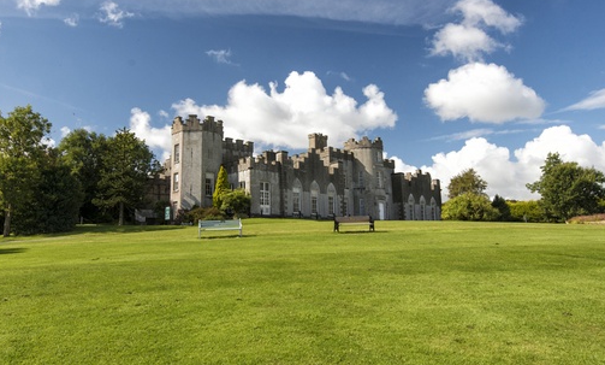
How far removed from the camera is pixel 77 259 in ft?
43.3

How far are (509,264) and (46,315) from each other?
8681 millimetres

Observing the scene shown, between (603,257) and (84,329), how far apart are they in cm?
1097

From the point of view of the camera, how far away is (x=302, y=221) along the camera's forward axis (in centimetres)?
4006

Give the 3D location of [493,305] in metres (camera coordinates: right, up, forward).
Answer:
(2.70, -1.73, 7.12)

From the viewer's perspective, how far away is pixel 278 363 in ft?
16.6

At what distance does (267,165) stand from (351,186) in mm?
14694

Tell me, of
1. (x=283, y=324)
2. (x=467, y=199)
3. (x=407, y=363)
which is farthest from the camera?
(x=467, y=199)

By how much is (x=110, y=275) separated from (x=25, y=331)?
144 inches

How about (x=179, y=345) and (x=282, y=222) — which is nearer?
(x=179, y=345)

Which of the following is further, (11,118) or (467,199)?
(467,199)

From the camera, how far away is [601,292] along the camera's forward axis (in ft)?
25.8

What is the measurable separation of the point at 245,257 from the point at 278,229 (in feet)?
52.1

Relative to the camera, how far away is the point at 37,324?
637 cm

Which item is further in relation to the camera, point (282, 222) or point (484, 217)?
point (484, 217)

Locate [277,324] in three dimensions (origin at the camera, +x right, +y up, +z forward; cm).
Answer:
(-32, -177, 627)

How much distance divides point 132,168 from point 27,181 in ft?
37.8

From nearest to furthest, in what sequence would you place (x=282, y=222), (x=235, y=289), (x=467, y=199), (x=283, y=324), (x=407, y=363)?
(x=407, y=363) < (x=283, y=324) < (x=235, y=289) < (x=282, y=222) < (x=467, y=199)

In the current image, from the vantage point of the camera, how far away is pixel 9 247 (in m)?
20.4

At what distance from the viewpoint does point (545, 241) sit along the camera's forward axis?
15.4m

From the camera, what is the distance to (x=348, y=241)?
17.1 metres

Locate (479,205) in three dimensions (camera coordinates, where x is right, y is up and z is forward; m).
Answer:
(16.36, -2.10, 46.23)

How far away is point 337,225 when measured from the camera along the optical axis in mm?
21825
